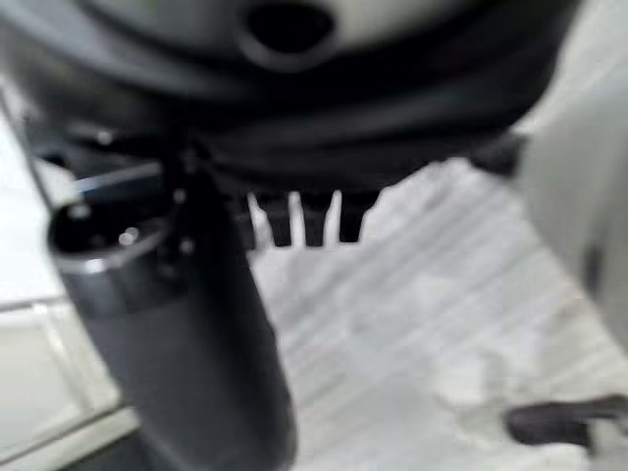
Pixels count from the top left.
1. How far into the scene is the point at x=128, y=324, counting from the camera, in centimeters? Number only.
5.3
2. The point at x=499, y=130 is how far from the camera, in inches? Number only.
2.4
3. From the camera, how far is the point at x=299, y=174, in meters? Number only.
0.068
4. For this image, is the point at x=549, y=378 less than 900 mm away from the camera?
yes
